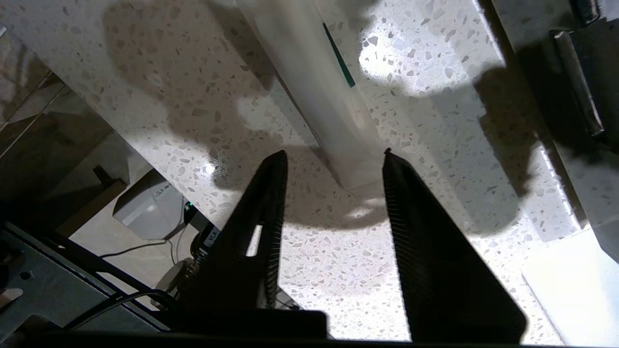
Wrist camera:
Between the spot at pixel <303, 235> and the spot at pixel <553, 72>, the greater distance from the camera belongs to the spot at pixel <303, 235>.
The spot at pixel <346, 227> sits 7.2 inches from the camera.
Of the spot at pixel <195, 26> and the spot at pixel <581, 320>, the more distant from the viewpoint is the spot at pixel <581, 320>.
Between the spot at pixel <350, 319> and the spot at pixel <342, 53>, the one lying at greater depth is the spot at pixel <350, 319>.
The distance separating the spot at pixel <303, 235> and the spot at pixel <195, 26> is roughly 4.7 inches.
